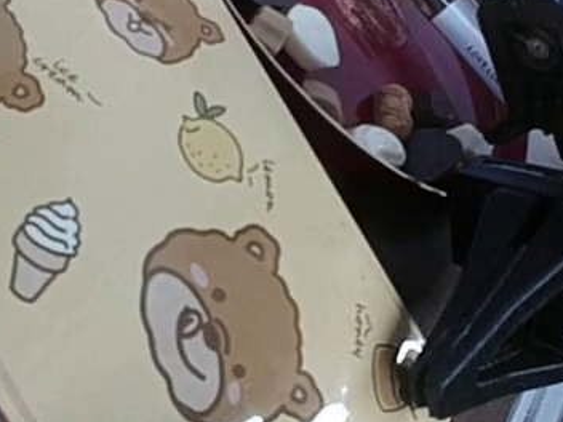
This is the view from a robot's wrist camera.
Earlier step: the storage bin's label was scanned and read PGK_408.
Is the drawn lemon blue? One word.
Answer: Yellow
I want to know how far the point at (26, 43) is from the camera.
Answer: 4.7 inches.
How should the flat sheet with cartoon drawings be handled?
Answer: Grip it gently by an edge so it doesn't bend or scratch.
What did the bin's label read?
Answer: The bin's label read PGK_408.
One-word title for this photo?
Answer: Bears
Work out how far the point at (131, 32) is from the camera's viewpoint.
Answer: 5.6 inches.
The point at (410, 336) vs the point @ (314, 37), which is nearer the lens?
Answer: The point at (410, 336).
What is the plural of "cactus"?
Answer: The plural of "cactus" is "cacti" or "cactuses".
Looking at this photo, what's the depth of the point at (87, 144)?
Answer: 4.8 inches.
